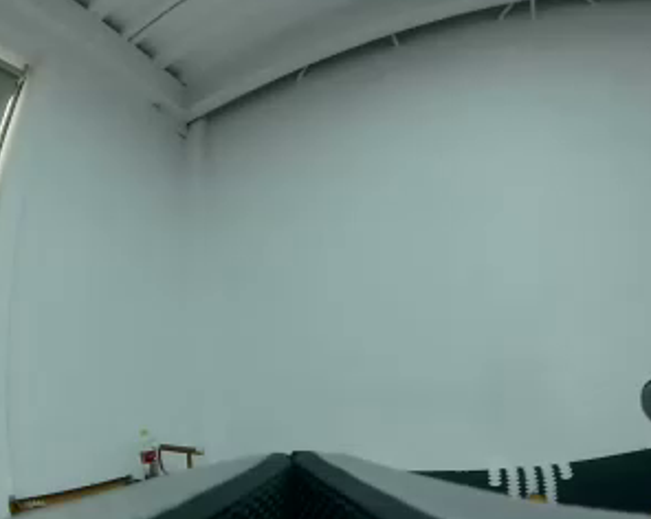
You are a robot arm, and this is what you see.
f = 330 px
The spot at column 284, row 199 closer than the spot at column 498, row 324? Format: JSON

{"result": false}

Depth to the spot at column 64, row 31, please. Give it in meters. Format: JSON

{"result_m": 1.13}

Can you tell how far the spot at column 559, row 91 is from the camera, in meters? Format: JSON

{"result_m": 1.29}

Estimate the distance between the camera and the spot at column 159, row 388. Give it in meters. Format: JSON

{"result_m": 1.41}

